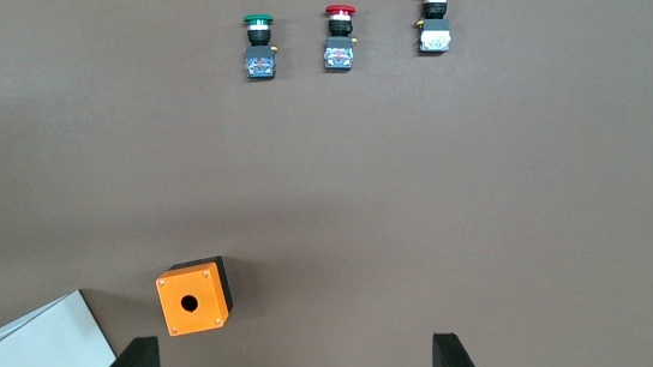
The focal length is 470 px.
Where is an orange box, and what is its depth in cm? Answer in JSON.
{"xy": [195, 293], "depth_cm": 59.1}
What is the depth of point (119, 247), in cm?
65.2
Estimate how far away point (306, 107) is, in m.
0.621
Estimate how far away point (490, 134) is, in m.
0.619
